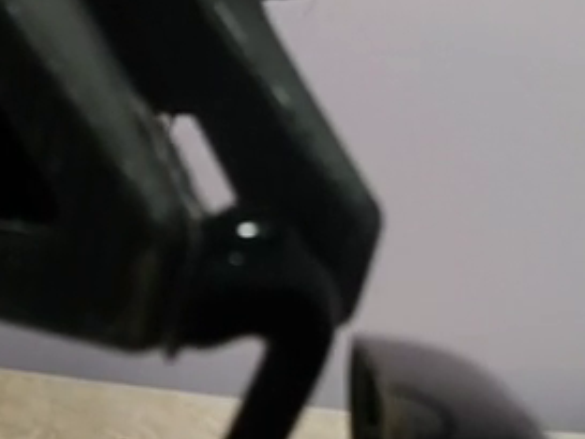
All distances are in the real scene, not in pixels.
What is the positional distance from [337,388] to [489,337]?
0.143 meters

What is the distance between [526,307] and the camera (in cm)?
94.6

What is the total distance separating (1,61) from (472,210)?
81.1 cm

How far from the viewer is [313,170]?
0.112 m

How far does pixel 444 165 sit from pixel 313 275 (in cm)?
77.9

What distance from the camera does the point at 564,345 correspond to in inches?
38.34

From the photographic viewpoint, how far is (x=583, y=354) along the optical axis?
3.227ft

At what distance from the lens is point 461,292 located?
0.921 meters

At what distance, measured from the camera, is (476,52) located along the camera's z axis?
0.847 meters

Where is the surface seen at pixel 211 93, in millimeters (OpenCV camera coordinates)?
(-9, -14, 124)

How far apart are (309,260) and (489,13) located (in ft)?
2.511

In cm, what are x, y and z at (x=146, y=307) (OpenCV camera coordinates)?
(-1.3, 0.8, 9.5)

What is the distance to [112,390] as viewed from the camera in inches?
31.02

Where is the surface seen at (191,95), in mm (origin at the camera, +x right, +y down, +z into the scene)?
(-12, -15, 127)

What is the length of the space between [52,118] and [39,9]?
0.042ft

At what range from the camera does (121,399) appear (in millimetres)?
779

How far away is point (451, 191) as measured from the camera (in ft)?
2.900
